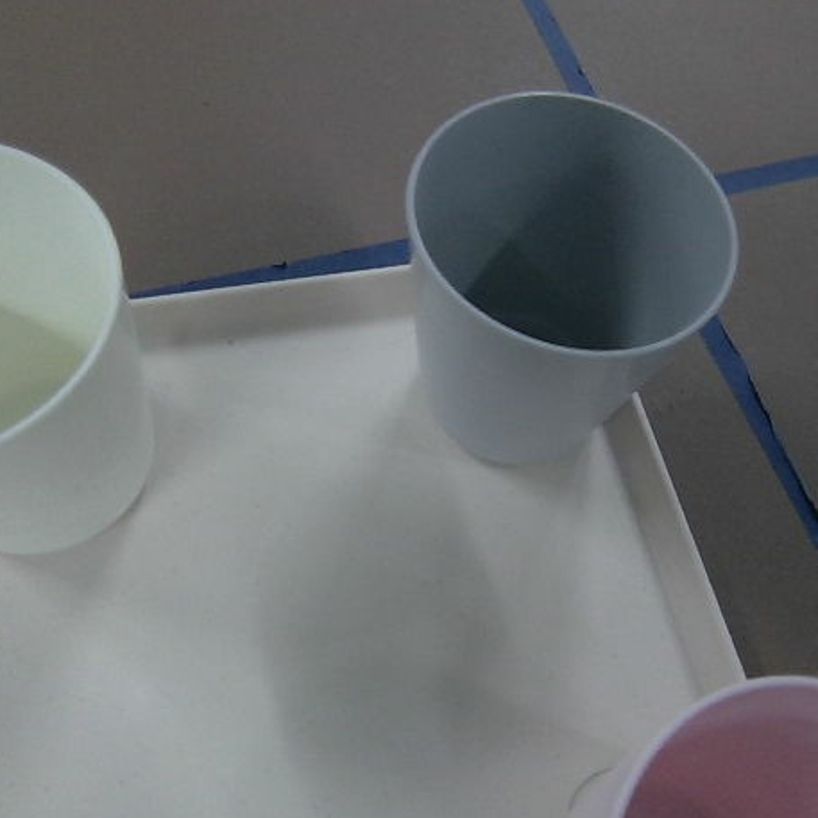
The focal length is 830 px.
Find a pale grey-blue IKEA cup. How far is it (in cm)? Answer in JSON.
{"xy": [575, 233], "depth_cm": 23.7}
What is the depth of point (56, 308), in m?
0.216
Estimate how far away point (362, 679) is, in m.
0.220
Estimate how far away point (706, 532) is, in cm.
25.3
